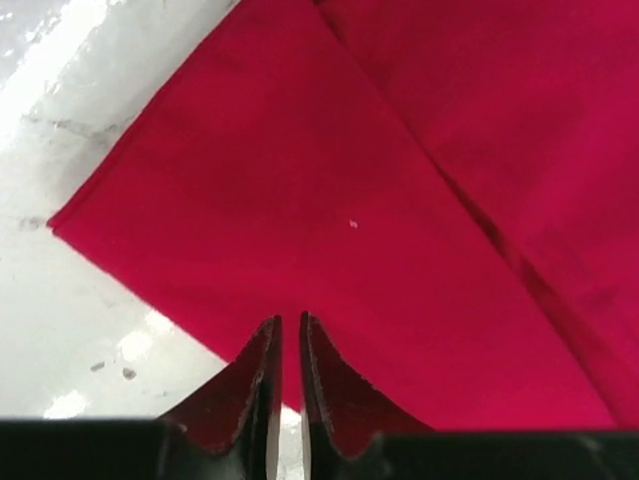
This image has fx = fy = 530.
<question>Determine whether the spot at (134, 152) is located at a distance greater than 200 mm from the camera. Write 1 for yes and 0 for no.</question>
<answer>0</answer>
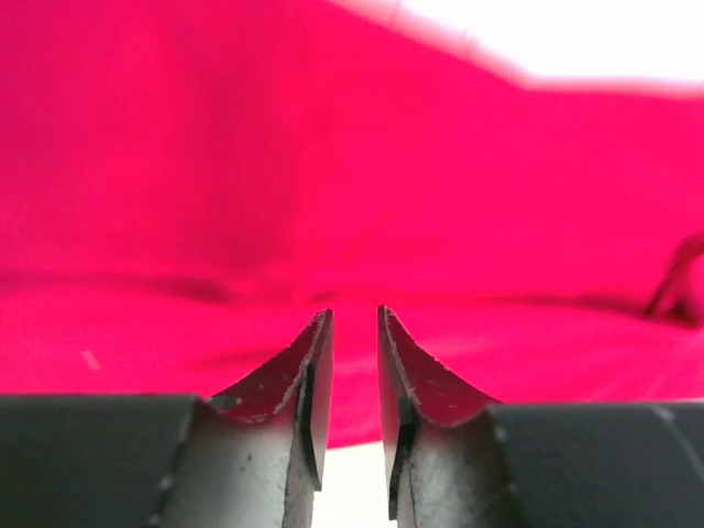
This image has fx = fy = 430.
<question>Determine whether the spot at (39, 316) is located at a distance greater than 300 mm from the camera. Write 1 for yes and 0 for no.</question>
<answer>0</answer>
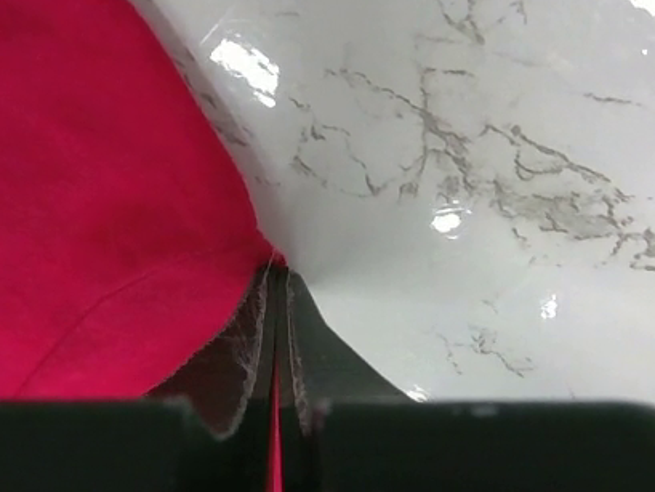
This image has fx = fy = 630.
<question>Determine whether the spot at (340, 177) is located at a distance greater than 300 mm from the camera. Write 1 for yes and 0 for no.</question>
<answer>0</answer>
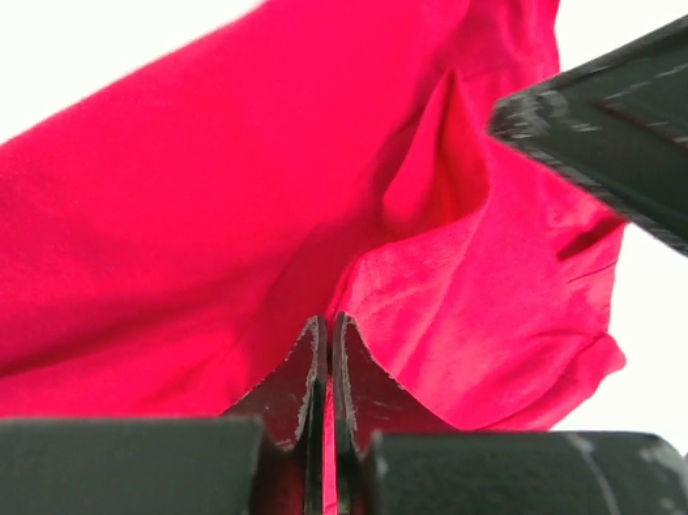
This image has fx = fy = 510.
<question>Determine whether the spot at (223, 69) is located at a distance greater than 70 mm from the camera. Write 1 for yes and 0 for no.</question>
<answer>1</answer>
